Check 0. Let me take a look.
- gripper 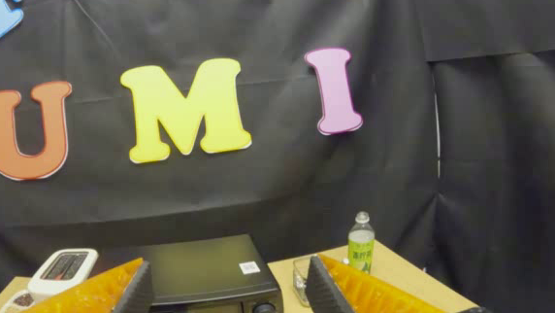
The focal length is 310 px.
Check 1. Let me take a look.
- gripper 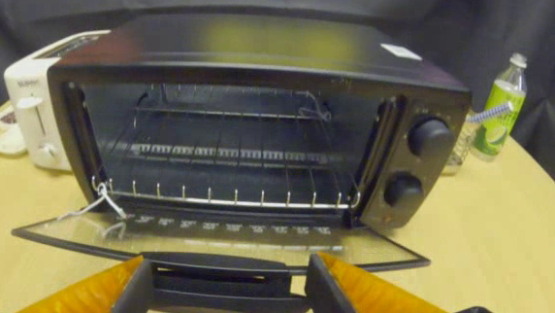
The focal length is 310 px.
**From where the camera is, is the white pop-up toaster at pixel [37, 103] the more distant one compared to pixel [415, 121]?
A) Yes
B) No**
A

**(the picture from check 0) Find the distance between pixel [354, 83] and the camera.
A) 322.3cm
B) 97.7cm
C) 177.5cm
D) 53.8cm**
B

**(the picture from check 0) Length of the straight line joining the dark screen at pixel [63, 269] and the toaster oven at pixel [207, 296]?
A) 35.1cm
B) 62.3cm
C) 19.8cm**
A

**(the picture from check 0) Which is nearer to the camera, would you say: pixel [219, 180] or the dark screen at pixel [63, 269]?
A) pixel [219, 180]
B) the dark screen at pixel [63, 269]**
B

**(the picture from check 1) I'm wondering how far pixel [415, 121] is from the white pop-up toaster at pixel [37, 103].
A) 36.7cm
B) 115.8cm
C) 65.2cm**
A

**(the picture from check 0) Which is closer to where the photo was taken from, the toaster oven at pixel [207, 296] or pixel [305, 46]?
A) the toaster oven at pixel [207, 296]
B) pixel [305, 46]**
A

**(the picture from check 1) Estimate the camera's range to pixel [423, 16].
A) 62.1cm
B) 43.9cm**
A

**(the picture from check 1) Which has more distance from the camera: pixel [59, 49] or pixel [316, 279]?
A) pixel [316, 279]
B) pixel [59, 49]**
B

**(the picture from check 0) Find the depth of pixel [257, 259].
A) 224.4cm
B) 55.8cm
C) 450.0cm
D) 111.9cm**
B

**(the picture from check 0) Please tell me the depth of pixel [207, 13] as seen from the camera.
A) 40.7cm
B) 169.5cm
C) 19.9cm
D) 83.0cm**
D

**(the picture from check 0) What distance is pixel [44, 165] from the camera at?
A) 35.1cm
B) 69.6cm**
B

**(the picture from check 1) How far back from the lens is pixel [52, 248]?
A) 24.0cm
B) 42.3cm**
A

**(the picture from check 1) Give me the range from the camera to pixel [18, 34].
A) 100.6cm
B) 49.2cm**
B

